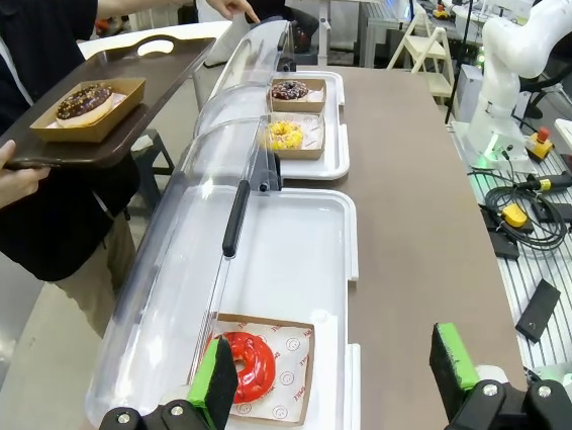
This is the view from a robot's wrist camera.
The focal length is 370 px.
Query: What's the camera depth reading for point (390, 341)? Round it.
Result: Estimated at 46 cm.
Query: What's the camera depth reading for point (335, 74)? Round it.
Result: Estimated at 94 cm.
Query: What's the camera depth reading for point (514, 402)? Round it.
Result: Estimated at 8 cm.
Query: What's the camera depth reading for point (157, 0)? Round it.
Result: Estimated at 67 cm.
